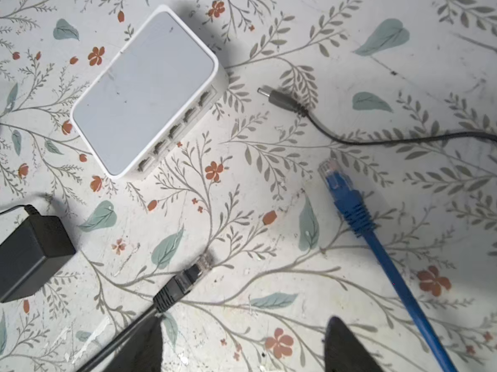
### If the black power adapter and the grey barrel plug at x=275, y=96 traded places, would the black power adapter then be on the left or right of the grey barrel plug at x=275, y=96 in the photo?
right

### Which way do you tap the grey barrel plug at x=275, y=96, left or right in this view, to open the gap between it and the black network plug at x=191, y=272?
right

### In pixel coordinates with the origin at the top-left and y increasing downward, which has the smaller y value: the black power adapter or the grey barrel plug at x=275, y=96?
the grey barrel plug

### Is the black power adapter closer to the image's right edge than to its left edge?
no

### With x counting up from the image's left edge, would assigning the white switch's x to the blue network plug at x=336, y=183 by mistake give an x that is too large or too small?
too small

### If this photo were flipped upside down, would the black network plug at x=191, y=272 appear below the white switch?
no

